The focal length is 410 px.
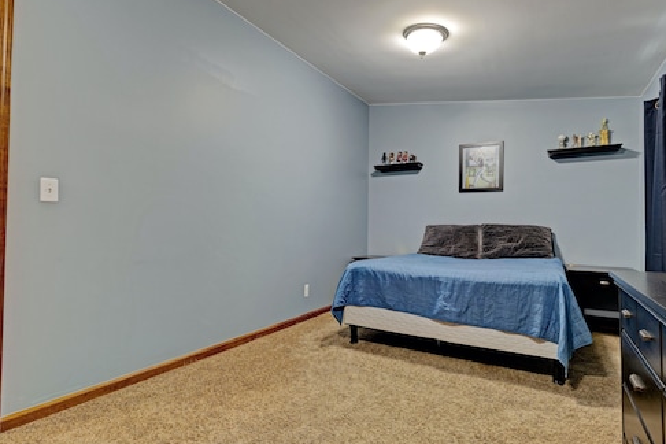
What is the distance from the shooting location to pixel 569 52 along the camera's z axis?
11.4 feet

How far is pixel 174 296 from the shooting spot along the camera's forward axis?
250 centimetres

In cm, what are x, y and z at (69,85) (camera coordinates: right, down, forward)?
(-129, -66, 193)

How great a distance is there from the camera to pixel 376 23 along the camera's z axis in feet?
10.00

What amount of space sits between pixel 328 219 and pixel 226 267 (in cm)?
159

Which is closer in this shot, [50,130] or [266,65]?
[50,130]

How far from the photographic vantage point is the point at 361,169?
16.4 feet

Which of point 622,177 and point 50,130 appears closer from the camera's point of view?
point 50,130

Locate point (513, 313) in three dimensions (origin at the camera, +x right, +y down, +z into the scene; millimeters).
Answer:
(1091, 557, 2592)

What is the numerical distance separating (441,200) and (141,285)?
3608 mm

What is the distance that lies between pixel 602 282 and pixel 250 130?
3.40 m

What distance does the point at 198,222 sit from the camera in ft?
8.75

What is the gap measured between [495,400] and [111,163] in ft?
7.80

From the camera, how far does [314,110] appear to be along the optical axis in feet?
13.2

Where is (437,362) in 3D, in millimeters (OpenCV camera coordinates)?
(690, 937, 2796)

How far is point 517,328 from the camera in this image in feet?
8.41

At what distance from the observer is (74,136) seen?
1.95m

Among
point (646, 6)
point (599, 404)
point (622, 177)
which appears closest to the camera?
point (599, 404)

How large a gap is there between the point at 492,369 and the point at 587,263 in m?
2.42

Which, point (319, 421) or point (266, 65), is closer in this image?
point (319, 421)

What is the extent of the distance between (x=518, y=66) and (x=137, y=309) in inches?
145

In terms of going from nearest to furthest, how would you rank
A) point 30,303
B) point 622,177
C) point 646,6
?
point 30,303 < point 646,6 < point 622,177

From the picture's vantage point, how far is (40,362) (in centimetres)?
181
